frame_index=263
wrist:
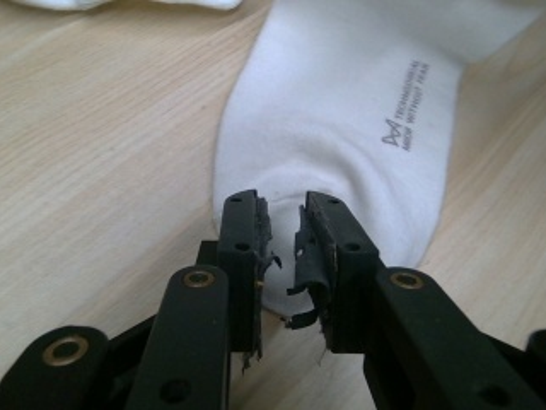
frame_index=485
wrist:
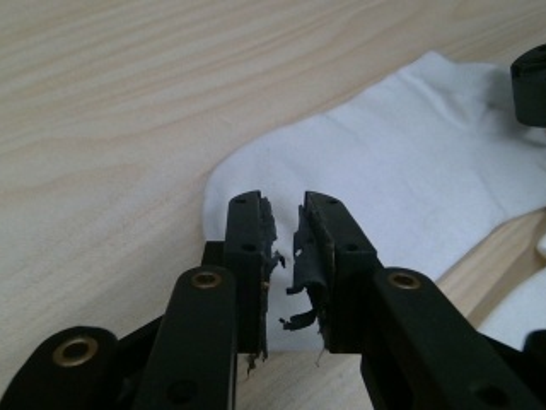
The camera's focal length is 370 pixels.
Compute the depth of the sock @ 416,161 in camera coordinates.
16.8 centimeters
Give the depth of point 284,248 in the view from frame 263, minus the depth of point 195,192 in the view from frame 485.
-3.9 centimeters
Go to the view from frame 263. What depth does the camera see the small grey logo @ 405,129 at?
13.7 centimeters
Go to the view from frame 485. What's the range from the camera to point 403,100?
18.4 centimeters
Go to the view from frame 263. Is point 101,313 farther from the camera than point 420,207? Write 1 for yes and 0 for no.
0
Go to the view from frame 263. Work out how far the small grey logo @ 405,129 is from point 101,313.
11.7 centimeters
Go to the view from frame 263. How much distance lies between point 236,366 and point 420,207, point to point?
7.8 centimeters
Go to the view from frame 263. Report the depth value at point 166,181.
11.6 centimeters
